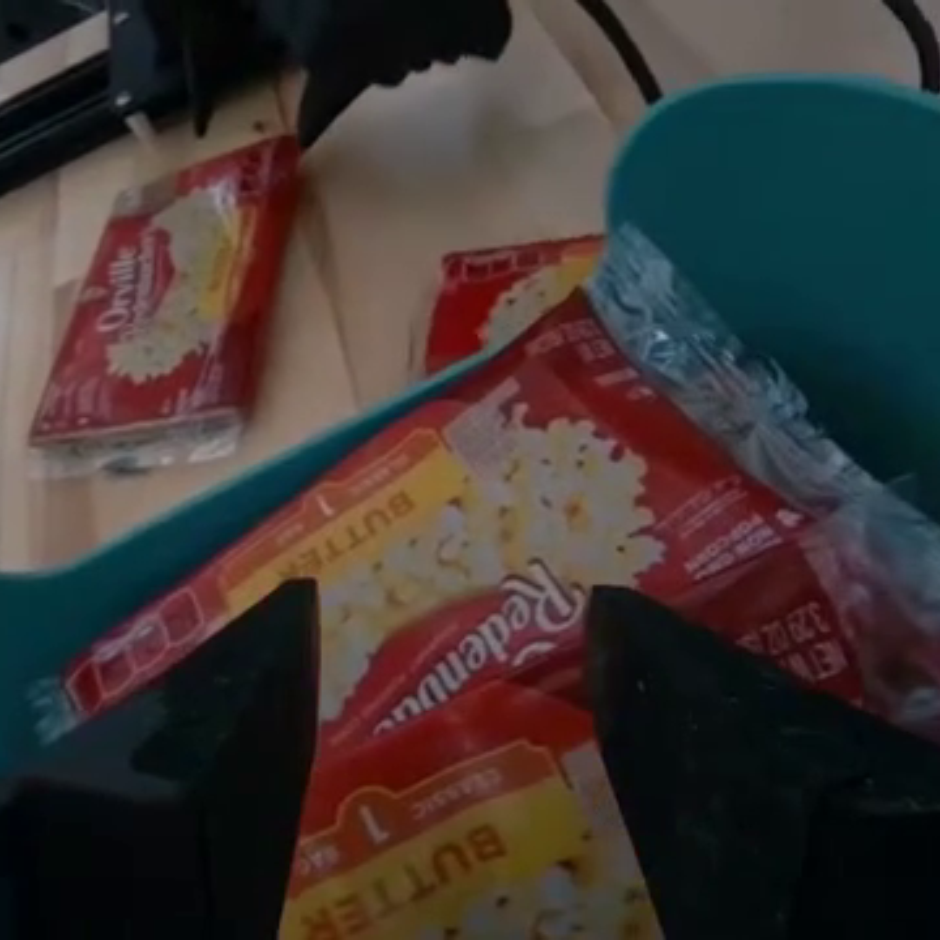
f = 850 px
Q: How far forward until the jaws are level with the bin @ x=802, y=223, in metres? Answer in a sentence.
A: Moving straight along its axis, the tool tip reaches the level of the bin @ x=802, y=223 after 0.088 metres.
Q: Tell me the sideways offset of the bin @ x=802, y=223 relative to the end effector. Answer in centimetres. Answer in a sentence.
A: Seen from the wrist camera, the bin @ x=802, y=223 is offset from the fingertips by 7.6 centimetres right.
